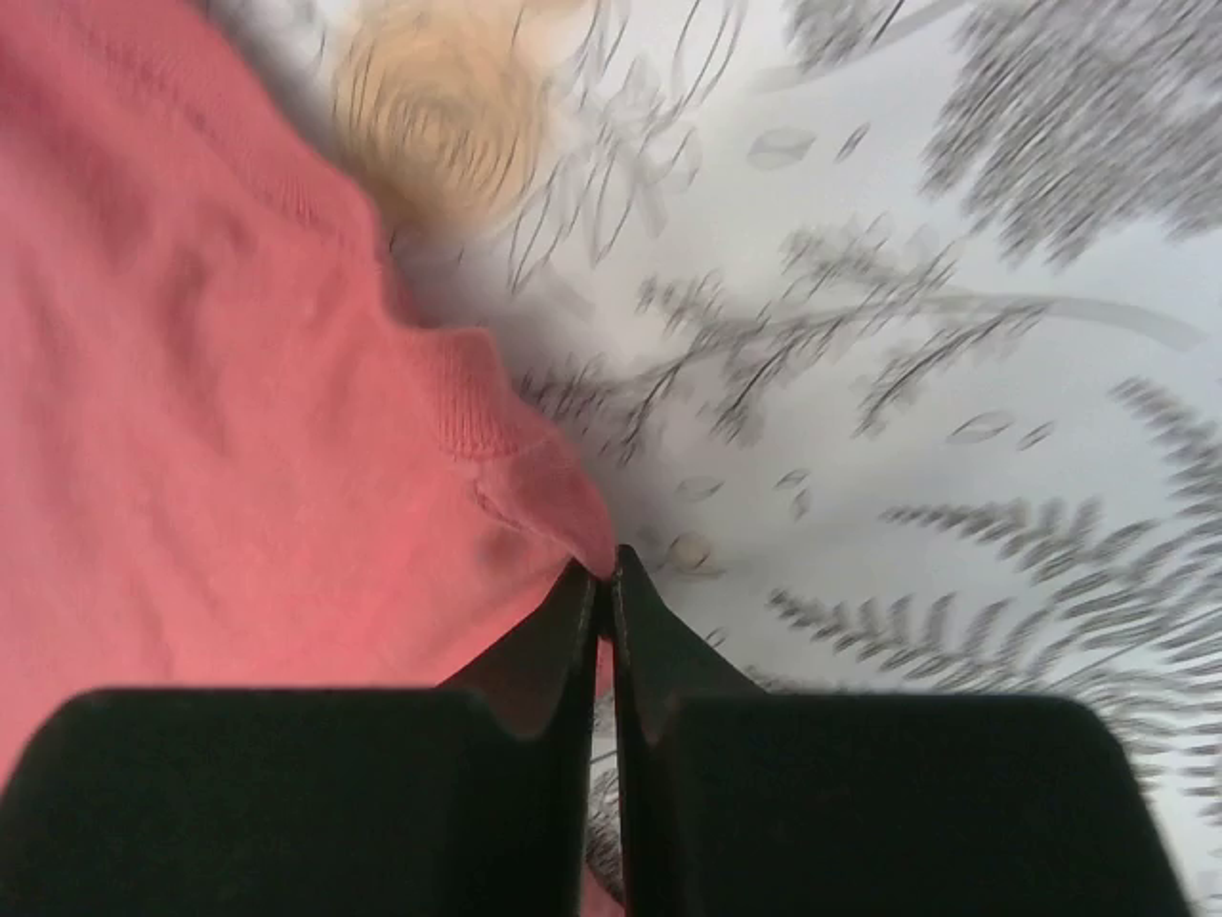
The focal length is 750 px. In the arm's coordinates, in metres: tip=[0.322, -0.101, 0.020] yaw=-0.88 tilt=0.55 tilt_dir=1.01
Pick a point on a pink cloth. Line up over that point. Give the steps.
Pink cloth: at (270, 486)
Where the gripper would land: (611, 547)
Gap right in the picture ≈ -0.080 m
Gap up in the picture ≈ 0.007 m
Picture right, in the arm's axes = (cos(yaw), sin(yaw)) = (cos(-0.88), sin(-0.88)) = (0.637, -0.771)
Picture up, in the arm's axes = (-sin(yaw), cos(yaw)) = (0.771, 0.637)
Move = gap right · picture right + gap up · picture up = -0.080 · (0.637, -0.771) + 0.007 · (0.771, 0.637) = (-0.046, 0.066) m
Goal = tip + move = (0.322, -0.101) + (-0.046, 0.066) = (0.276, -0.035) m
Distance to move = √((-0.046)² + 0.066²) = 0.080 m
Lined up to begin with (within 0.02 m)? 0.080 ≥ 0.02, so no
